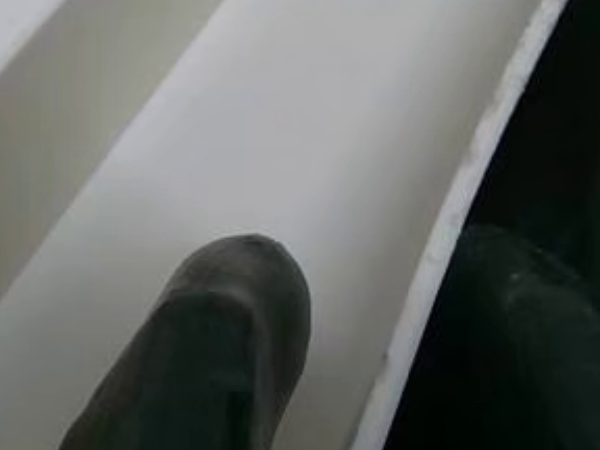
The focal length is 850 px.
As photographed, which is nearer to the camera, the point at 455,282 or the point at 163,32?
the point at 455,282

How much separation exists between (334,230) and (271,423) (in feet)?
0.22

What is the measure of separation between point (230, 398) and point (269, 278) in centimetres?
2.3

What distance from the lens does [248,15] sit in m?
0.16

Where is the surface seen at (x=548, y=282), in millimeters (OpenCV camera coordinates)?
(22, 5, 74)

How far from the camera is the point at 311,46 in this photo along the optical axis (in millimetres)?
158

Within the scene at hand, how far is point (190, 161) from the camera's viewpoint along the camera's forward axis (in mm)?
147

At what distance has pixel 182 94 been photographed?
0.503 feet

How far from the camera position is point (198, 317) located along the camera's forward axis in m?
0.07

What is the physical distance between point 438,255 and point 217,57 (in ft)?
0.28

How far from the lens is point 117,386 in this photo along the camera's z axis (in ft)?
0.23

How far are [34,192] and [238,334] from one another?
0.08 m

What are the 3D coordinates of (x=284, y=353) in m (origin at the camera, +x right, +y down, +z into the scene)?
(-0.001, 0.012, 0.078)

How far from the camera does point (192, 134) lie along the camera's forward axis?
0.15m

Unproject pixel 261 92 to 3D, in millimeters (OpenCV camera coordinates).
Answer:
(-7, -24, 153)

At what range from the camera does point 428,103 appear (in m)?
0.15

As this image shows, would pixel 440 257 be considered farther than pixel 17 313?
No

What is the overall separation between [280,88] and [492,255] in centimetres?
8.2

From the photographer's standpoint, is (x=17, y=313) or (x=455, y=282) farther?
(x=17, y=313)

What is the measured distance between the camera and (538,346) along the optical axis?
6.8 centimetres
